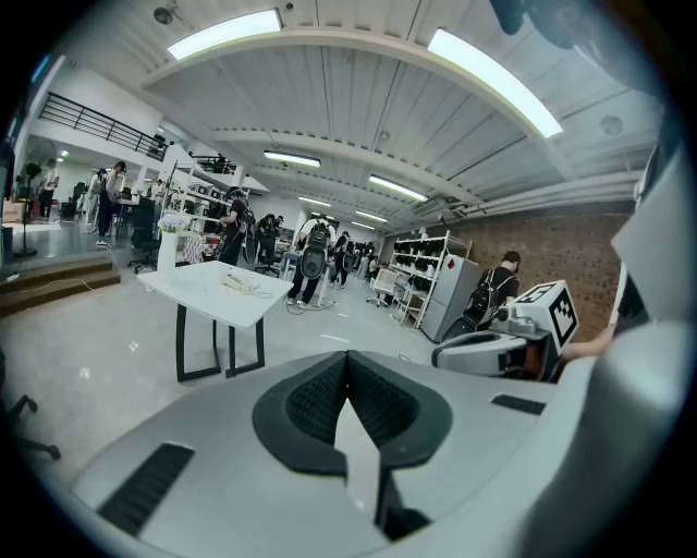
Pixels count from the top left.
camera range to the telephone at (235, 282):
0.8 m
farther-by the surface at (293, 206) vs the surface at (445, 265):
2.2 m
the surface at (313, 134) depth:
2.3 m
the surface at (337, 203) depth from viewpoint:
5.0 m
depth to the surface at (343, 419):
1.0 m
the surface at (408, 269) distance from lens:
4.1 m
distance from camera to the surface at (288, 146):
2.7 m
